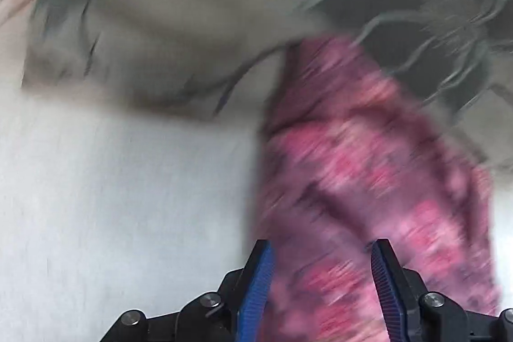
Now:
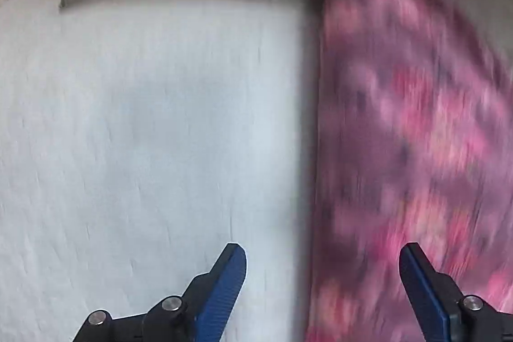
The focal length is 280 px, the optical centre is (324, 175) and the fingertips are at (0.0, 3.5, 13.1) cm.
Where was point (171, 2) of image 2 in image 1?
[129, 117]
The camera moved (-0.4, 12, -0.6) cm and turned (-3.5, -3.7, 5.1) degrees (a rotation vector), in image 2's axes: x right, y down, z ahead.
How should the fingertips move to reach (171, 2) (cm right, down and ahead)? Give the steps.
Match in image 1: (129, 117)
Lens distortion: too large to triangulate
Depth ≈ 18.1 cm
Right of the camera ≈ -13.2 cm
Down from the camera ≈ -15.0 cm
From the fingertips = (right, down, depth) - fingertips = (-13.2, -15.0, 18.1) - (0.0, 3.5, 13.1) = (-13.2, -18.5, 5.0) cm
Between the fingers? no
